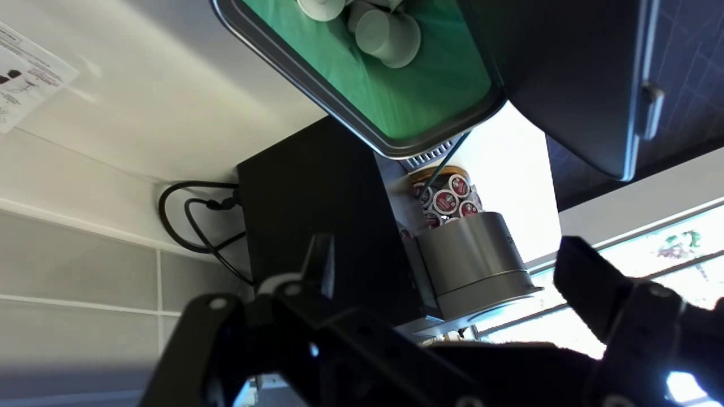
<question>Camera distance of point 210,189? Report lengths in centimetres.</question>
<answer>68.5 cm.</answer>
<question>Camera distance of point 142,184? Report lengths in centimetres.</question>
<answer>62.9 cm.</answer>
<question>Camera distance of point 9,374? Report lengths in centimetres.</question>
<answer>40.2 cm.</answer>
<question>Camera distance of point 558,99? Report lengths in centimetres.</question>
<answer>24.6 cm.</answer>
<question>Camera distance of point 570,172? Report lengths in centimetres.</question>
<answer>309.2 cm.</answer>
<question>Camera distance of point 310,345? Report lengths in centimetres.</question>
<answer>9.9 cm.</answer>
